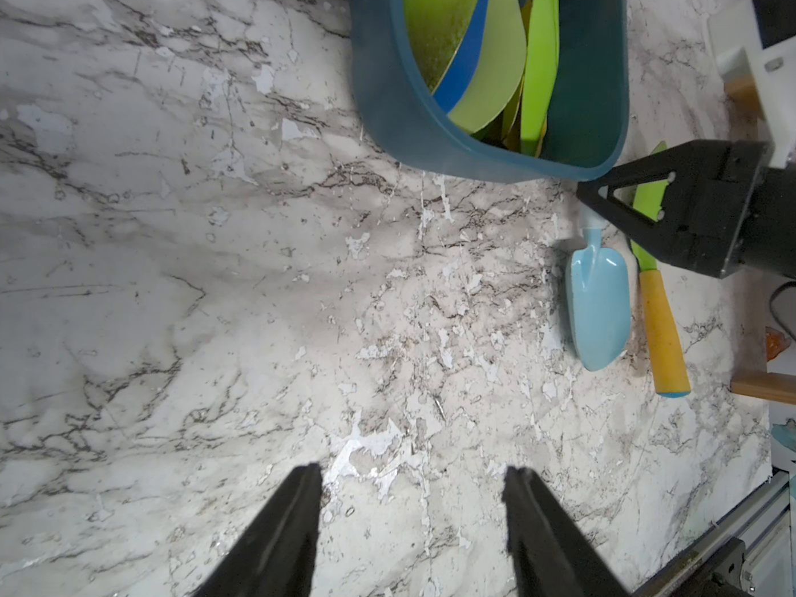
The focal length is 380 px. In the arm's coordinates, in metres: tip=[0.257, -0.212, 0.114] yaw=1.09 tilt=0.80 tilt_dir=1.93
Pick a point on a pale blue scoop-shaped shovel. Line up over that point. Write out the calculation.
Pale blue scoop-shaped shovel: at (598, 288)
Where the gripper would land: (284, 402)
Offset right in the picture ≈ 0.234 m
Offset up in the picture ≈ 0.055 m
Picture right, in the arm's axes = (cos(yaw), sin(yaw)) = (cos(1.09), sin(1.09)) = (0.462, 0.887)
Picture up, in the arm's axes = (-sin(yaw), cos(yaw)) = (-0.887, 0.462)
Move = offset right * picture right + offset up * picture up = 0.234 * (0.462, 0.887) + 0.055 * (-0.887, 0.462) = (0.059, 0.233) m
Goal = tip + move = (0.257, -0.212) + (0.059, 0.233) = (0.316, 0.021) m
Distance to move = sqrt(0.059^2 + 0.233^2) = 0.240 m
Lined up to begin with (within 0.02 m)? 0.240 >= 0.02, so no
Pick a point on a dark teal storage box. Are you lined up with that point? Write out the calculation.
Dark teal storage box: at (408, 124)
Where the gripper would land: (284, 402)
Offset right in the picture ≈ 0.034 m
Offset up in the picture ≈ 0.115 m
Picture right, in the arm's axes = (cos(yaw), sin(yaw)) = (cos(1.09), sin(1.09)) = (0.462, 0.887)
Picture up, in the arm's axes = (-sin(yaw), cos(yaw)) = (-0.887, 0.462)
Move = offset right * picture right + offset up * picture up = 0.034 * (0.462, 0.887) + 0.115 * (-0.887, 0.462) = (-0.086, 0.083) m
Goal = tip + move = (0.257, -0.212) + (-0.086, 0.083) = (0.171, -0.129) m
Distance to move = sqrt((-0.086)^2 + 0.083^2) = 0.120 m
Lined up (within 0.02 m)? 0.120 >= 0.02, so no
